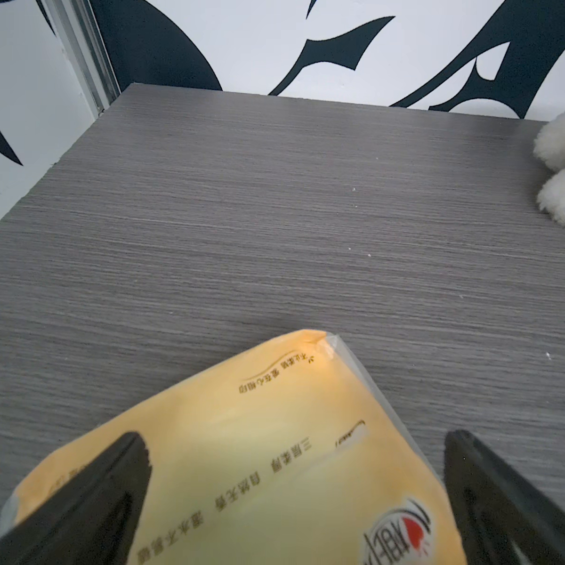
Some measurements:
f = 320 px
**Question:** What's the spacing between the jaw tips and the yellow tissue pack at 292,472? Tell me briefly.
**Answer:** Roughly 0.7 inches.

